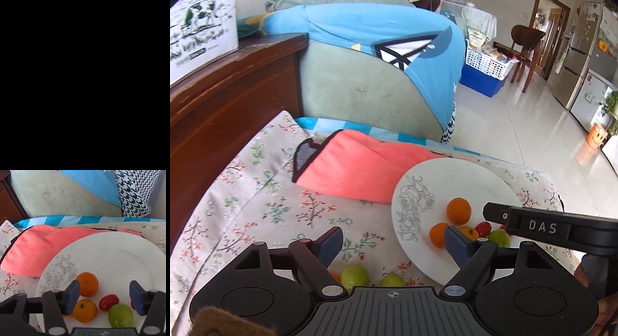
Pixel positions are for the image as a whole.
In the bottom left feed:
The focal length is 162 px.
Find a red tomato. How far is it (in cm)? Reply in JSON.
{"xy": [109, 302], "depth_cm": 19.3}
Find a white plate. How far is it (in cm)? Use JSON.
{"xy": [119, 250], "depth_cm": 26.0}
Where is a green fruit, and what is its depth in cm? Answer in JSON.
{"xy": [120, 315], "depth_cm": 17.0}
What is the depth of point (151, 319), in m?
0.065
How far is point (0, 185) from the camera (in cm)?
37.6
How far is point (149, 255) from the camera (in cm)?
23.5
